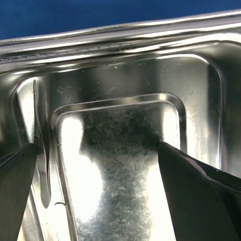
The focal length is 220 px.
Input: left/right distance from the fingertips to the smaller steel pan at [193, 100]
A: left by 0.064 meters
B: right by 0.064 meters
Output: B: right by 0.064 meters
Input: Need depth of the smaller steel pan at [193, 100] from the camera.
A: 0.090 meters
B: 0.058 meters
C: 0.219 meters
D: 0.141 meters
Output: D: 0.141 meters
